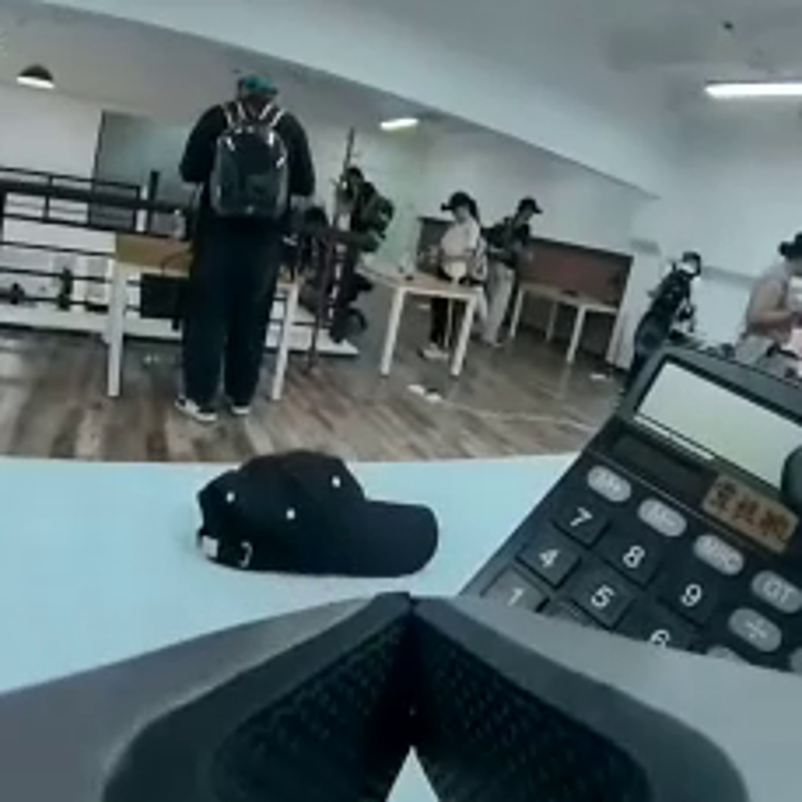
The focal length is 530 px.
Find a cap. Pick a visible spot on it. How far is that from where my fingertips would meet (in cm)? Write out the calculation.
Where the fingertips would meet: pixel (447, 585), depth ≈ 11.0 cm
Cap: pixel (313, 513), depth ≈ 53.7 cm
Ahead = object depth − fingertip depth = 53.7 − 11.0 = 42.7 cm
Right of the fingertips ≈ -11.2 cm
Down from the fingertips ≈ 12.7 cm
Distance = √(ahead² + right² + down²) = √(42.7² + (-11.2)² + 12.7²) = 45.9 cm
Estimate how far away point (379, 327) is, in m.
5.439
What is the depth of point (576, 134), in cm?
474.3
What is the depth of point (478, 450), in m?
2.915
